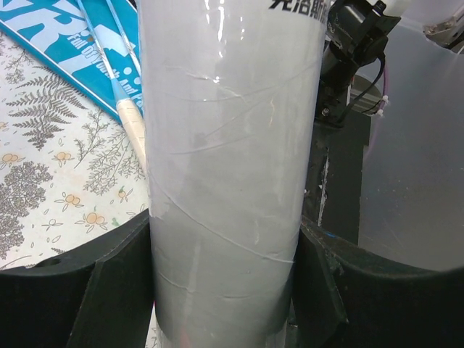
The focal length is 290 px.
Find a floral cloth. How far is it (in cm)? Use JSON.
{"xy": [73, 184], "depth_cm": 33.9}
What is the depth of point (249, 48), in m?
0.073
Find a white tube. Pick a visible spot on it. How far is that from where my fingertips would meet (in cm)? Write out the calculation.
Where the fingertips would meet: pixel (223, 211), depth ≈ 14.9 cm
White tube: pixel (230, 67), depth ≈ 7.4 cm
Forward = object depth - fingertip depth = 7.4 - 14.9 = -7.5 cm
Right of the fingertips ≈ 0.3 cm
Down from the fingertips ≈ -4.6 cm
Total distance = √(forward² + right² + down²) = √((-7.5)² + 0.3² + (-4.6)²) = 8.8 cm
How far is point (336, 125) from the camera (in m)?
0.445
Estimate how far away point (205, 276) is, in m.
0.091
